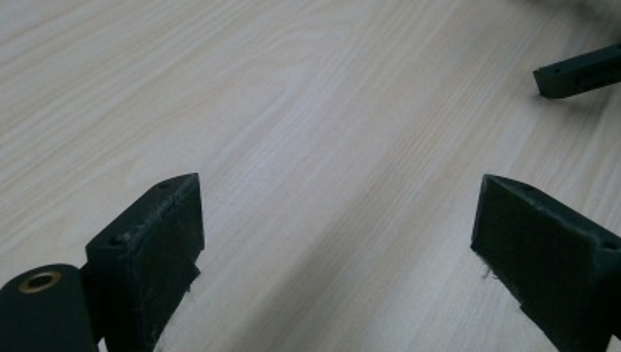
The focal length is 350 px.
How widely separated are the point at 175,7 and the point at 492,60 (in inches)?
8.15

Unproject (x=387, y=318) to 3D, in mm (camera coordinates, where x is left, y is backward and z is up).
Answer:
(-34, -152, -62)

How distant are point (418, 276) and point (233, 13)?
0.622ft

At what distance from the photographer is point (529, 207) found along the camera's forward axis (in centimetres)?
7.8

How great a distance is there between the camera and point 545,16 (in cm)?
25.0

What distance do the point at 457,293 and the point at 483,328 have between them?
1.7cm

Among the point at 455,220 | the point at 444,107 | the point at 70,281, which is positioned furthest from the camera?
the point at 444,107

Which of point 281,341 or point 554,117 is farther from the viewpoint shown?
point 554,117

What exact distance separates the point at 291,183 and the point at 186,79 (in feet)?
0.28

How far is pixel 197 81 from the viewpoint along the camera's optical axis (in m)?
0.20

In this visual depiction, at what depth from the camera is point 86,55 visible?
0.20m

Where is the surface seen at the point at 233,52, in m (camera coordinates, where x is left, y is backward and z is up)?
(0.046, -0.208, 0.074)

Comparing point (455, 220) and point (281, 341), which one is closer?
point (281, 341)

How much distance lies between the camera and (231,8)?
22.3 cm

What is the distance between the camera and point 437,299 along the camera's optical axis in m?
0.16

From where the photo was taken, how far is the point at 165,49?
0.670 feet

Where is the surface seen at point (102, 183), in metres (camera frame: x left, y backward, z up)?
(0.100, -0.166, -0.003)

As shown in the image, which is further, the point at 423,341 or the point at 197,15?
the point at 197,15

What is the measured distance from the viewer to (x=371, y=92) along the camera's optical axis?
0.20 meters

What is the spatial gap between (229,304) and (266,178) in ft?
0.20

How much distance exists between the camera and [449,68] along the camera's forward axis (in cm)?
21.9

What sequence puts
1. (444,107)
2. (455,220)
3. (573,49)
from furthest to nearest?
(573,49) > (444,107) > (455,220)

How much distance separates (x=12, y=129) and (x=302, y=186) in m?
0.15
